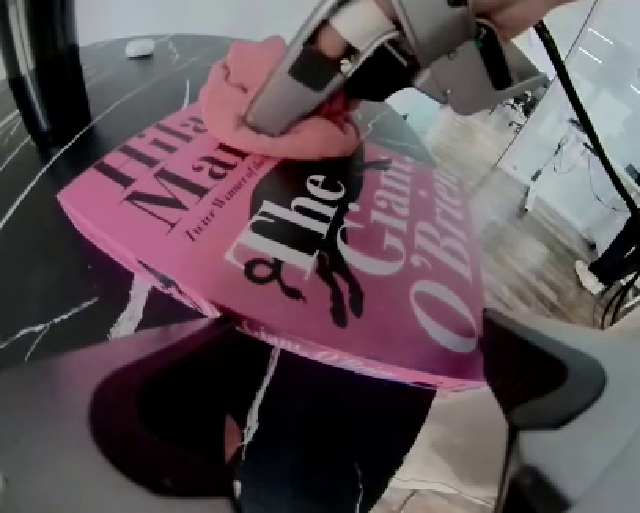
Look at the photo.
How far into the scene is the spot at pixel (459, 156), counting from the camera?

Depth: 182.3 cm.

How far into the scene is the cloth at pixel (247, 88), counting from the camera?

Depth: 12.4 cm.

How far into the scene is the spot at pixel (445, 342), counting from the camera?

Depth: 9.6 cm.

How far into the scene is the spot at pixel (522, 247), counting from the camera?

Depth: 131.5 cm.

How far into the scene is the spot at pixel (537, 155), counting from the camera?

Depth: 152.4 cm.

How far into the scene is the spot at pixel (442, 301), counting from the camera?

Depth: 10.7 cm.

